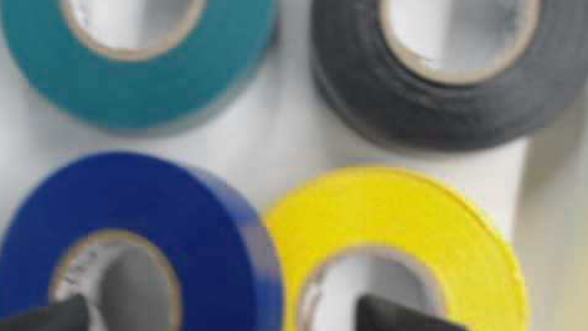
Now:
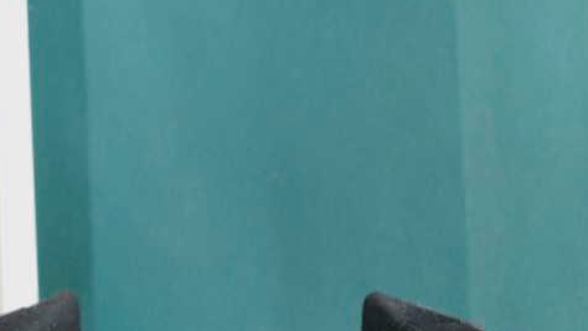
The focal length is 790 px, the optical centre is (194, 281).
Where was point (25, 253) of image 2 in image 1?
out of view
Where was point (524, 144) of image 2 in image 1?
out of view
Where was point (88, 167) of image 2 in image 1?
out of view
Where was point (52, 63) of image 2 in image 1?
out of view
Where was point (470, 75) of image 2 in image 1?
out of view
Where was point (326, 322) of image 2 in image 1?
out of view
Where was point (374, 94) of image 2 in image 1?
out of view
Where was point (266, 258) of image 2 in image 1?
out of view
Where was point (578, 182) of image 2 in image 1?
out of view
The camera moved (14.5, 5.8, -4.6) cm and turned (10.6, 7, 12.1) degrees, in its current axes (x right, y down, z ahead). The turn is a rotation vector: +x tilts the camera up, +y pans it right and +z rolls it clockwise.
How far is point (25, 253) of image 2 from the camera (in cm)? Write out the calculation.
Match in image 1: out of view, so can't triangulate
Depth by eye ≈ 21.9 cm
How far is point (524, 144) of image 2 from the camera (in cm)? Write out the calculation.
Match in image 1: out of view, so can't triangulate
Depth by eye ≈ 26.4 cm
